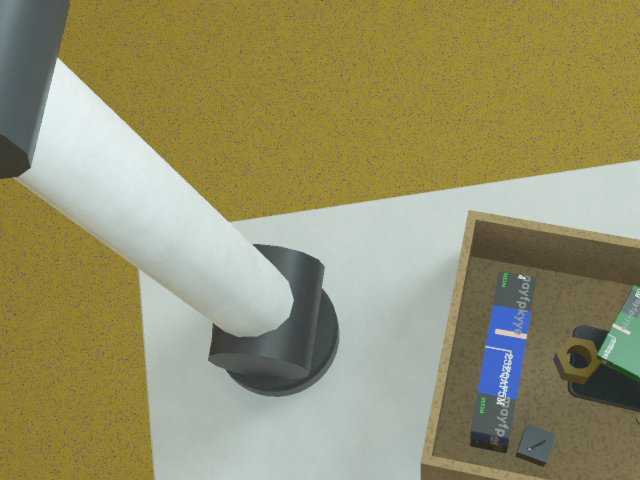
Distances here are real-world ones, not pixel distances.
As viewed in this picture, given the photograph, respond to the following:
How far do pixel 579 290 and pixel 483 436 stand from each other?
0.219 m

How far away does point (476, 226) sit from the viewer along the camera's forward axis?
3.776 ft

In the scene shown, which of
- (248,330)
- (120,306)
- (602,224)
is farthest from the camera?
(120,306)

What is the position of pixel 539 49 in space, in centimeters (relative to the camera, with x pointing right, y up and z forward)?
(42.1, 36.5, 214.8)

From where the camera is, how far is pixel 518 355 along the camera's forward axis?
110.9 centimetres

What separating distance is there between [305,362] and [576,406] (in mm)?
297

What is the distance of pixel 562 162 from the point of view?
6.783 ft

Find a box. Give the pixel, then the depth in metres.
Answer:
(502, 362), 1.109 metres

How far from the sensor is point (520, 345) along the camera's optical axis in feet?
3.650

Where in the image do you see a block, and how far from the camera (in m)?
(531,440), 1.140 m

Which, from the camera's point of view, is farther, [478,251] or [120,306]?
[120,306]

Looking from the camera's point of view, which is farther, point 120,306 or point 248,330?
point 120,306

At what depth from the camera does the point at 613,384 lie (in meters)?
1.117

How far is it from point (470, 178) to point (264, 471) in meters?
1.013

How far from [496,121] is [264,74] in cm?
45.7

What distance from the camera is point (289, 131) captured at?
213.6cm

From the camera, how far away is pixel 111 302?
2052mm

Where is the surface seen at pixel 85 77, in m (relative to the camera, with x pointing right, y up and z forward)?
(-0.463, 0.321, 2.213)

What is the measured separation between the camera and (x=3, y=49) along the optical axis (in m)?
0.637
